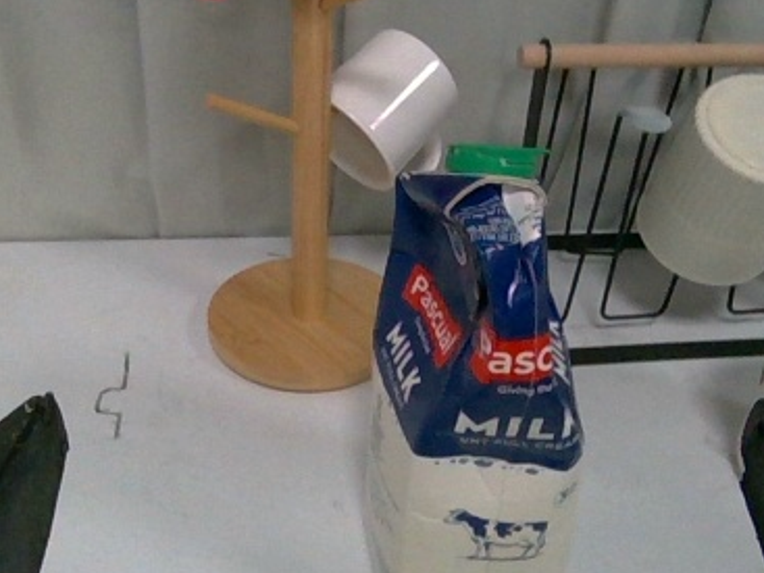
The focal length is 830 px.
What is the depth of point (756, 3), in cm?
52.3
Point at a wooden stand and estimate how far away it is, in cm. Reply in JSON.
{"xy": [292, 319], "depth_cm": 51.1}
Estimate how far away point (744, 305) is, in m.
0.538
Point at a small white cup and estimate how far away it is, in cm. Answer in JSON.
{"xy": [392, 90], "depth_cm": 45.6}
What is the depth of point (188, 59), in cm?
51.0
